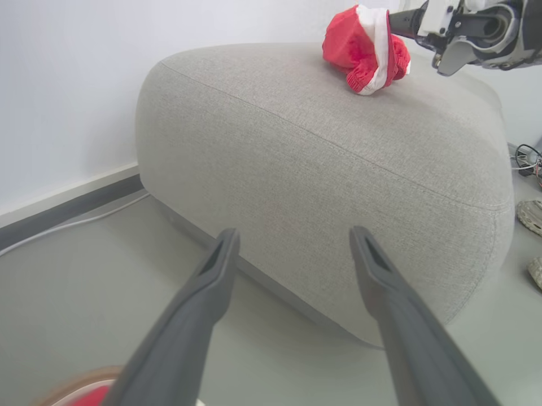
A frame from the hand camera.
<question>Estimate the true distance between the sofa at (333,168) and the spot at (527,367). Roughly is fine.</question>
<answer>Straight-line distance, the sofa at (333,168) to the spot at (527,367): 56cm.</answer>
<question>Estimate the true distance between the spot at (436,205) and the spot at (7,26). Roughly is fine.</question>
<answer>Straight-line distance, the spot at (436,205) to the spot at (7,26): 56cm.</answer>
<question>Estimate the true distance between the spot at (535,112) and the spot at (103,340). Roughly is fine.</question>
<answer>Straight-line distance, the spot at (535,112) to the spot at (103,340): 163cm.</answer>
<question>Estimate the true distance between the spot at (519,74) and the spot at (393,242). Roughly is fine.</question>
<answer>Straight-line distance, the spot at (519,74) to the spot at (393,242): 132cm.</answer>
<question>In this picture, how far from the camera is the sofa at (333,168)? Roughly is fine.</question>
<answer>Along the camera's viewing axis, the sofa at (333,168) is 29cm out.</answer>
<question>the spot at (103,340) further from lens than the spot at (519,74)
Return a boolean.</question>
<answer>False</answer>
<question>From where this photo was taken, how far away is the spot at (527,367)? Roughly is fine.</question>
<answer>Measured from the camera, the spot at (527,367) is 46cm away.</answer>
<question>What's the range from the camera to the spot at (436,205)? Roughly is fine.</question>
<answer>Along the camera's viewing axis, the spot at (436,205) is 25cm out.</answer>
